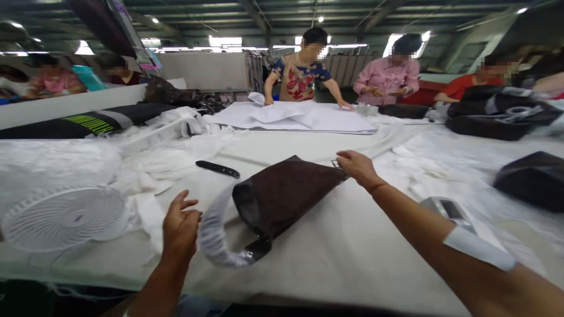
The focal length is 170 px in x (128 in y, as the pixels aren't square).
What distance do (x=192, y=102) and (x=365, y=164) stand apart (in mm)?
1233

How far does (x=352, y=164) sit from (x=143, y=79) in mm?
1739

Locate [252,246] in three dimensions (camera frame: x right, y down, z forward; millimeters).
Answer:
(-57, 227, 341)

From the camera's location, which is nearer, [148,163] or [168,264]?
[168,264]

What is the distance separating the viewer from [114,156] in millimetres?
602

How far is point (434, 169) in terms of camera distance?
2.318 ft

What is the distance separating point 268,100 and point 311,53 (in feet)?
1.771

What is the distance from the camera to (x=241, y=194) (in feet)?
1.490

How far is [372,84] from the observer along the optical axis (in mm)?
1602

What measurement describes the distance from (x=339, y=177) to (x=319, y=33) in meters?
1.295

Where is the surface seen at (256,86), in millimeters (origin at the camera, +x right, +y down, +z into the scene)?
(-374, -1415, 2421)

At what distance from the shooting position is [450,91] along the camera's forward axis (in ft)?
5.482

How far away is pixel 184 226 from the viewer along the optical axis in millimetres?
300

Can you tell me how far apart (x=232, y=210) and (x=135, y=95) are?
50.61 inches

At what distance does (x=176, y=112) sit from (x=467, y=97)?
1968mm

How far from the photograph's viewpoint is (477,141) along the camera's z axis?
983mm

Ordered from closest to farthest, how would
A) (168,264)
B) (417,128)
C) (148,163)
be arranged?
(168,264) < (148,163) < (417,128)

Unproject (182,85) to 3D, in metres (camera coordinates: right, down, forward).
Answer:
(-0.951, -0.933, 1.559)

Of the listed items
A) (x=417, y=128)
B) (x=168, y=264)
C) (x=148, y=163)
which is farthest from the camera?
(x=417, y=128)

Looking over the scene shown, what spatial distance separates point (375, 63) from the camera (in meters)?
1.481

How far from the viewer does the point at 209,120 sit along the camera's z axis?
3.675 ft

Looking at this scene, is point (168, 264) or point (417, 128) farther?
point (417, 128)
